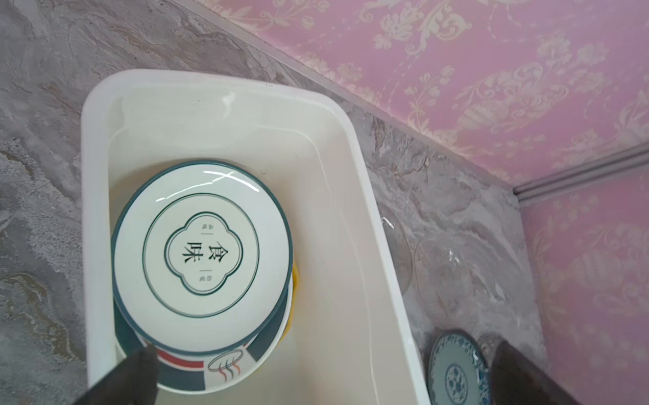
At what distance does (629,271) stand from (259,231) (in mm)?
772

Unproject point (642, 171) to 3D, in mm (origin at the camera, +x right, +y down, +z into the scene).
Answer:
(678, -64, 731)

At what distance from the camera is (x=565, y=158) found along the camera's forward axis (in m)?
0.792

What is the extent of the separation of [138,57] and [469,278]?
65.2 cm

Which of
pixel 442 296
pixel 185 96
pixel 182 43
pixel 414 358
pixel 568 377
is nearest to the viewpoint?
pixel 185 96

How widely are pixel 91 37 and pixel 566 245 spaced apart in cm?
99.3

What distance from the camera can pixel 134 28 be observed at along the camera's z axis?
43.4cm

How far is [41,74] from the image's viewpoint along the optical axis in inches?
14.26

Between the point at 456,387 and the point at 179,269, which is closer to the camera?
the point at 179,269

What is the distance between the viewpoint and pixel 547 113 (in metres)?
0.666

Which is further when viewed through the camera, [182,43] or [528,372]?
[182,43]

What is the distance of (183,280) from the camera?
1.124 feet

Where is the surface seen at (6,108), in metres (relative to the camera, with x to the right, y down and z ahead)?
(-0.320, -0.089, 0.337)

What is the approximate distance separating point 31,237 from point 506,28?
2.136 feet

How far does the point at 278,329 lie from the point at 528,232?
78.0cm

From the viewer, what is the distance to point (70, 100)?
372 mm

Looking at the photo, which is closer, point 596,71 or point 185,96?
point 185,96

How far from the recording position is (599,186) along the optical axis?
2.601ft

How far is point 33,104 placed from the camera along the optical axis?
13.83 inches

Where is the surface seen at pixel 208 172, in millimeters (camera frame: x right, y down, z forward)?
(-125, -32, 370)

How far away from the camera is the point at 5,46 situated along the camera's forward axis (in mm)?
350

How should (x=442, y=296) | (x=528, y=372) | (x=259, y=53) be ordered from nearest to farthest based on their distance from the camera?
(x=528, y=372) < (x=259, y=53) < (x=442, y=296)

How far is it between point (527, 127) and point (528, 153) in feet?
0.319
